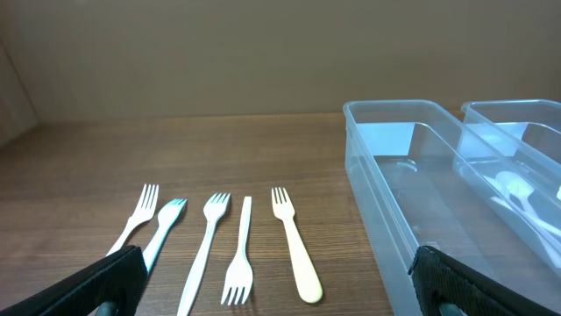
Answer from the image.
### Tell me how far the end effector's fingertips are from the white fork @ (238,281).
A. 20.4 cm
B. 33.2 cm
A.

